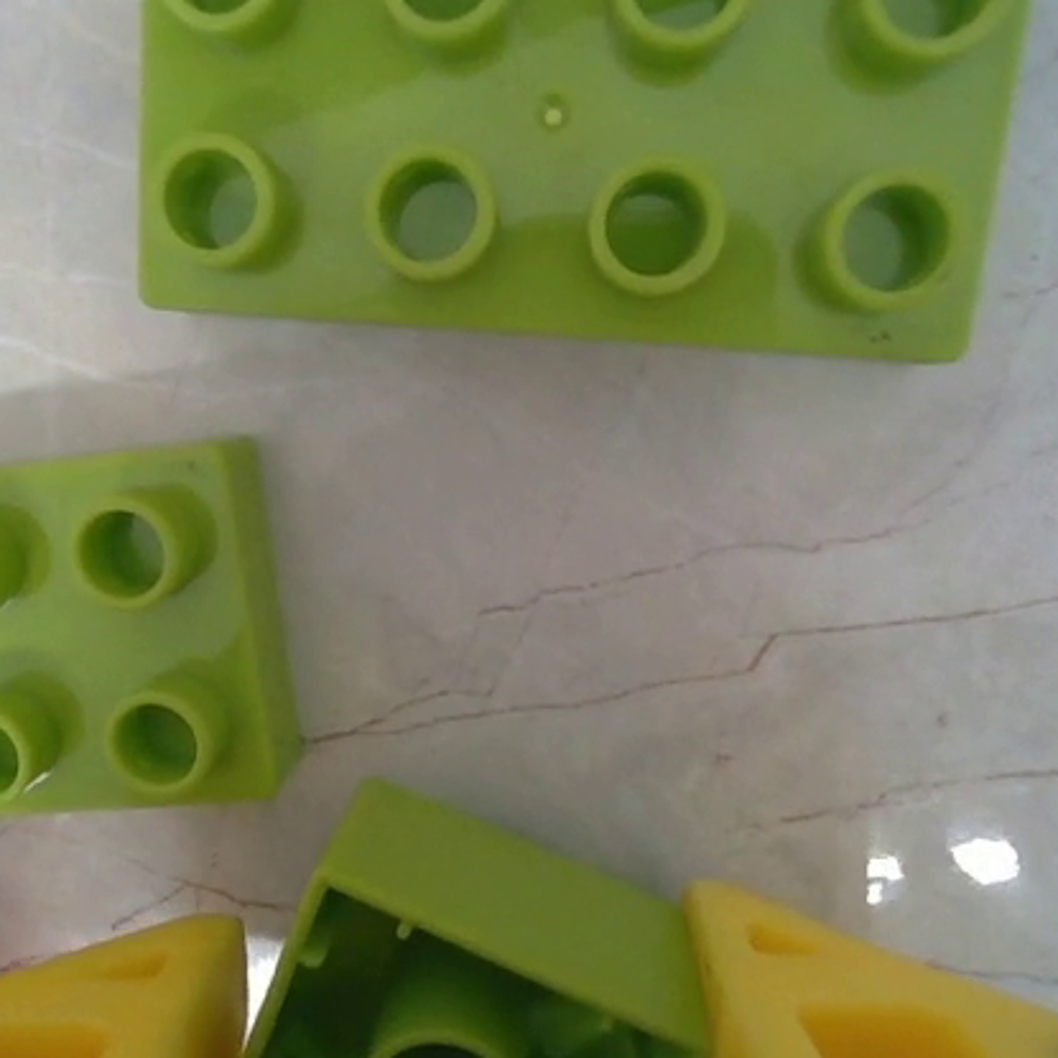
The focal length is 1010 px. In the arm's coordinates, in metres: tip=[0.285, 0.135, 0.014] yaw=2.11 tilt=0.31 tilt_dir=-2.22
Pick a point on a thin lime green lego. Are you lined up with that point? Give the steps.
Thin lime green lego: at (735, 154)
Going straight down, the gripper lands at: (442, 955)
Offset right in the picture ≈ 0.022 m
Offset up in the picture ≈ 0.068 m
Picture right, in the arm's axes = (cos(yaw), sin(yaw)) = (cos(2.11), sin(2.11)) = (-0.513, 0.858)
Picture up, in the arm's axes = (-sin(yaw), cos(yaw)) = (-0.858, -0.513)
Move = offset right × picture right + offset up × picture up = 0.022 × (-0.513, 0.858) + 0.068 × (-0.858, -0.513) = (-0.070, -0.016) m
Target = tip + move = (0.285, 0.135) + (-0.070, -0.016) = (0.215, 0.119) m
Length of the move = √((-0.070)² + (-0.016)²) = 0.072 m
Lined up (within 0.02 m)? 0.072 ≥ 0.02, so no
